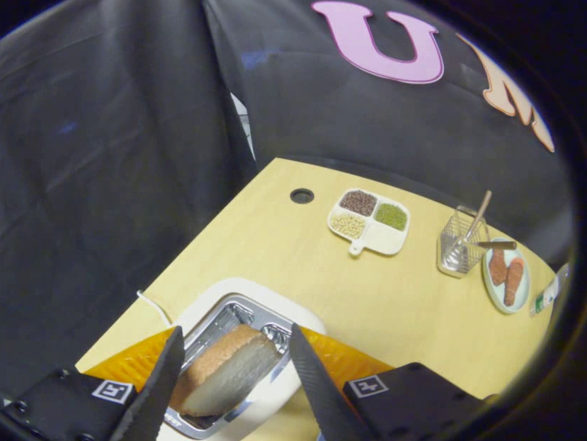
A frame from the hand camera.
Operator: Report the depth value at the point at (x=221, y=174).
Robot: 0.693m
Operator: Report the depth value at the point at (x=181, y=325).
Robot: 0.163m
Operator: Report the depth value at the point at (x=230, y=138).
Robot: 0.675m
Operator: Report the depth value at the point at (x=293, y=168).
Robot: 0.651m
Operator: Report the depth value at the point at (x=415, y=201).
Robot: 0.518m
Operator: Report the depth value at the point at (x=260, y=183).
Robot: 0.602m
